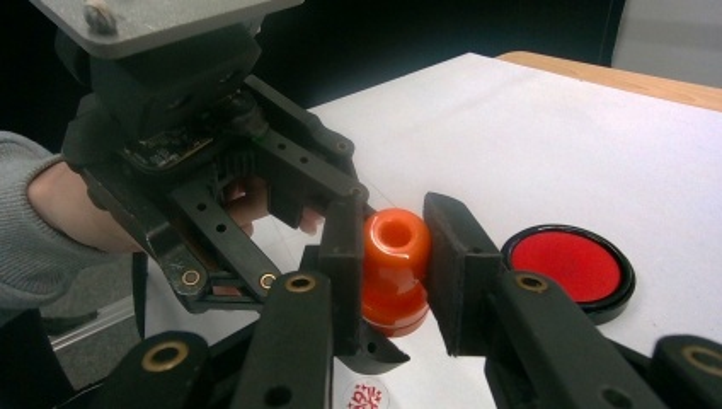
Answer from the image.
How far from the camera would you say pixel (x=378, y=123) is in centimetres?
43.1
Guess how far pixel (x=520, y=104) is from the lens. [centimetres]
40.8
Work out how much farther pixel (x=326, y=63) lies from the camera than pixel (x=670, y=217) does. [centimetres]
42.2
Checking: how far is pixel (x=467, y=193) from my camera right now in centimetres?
30.0
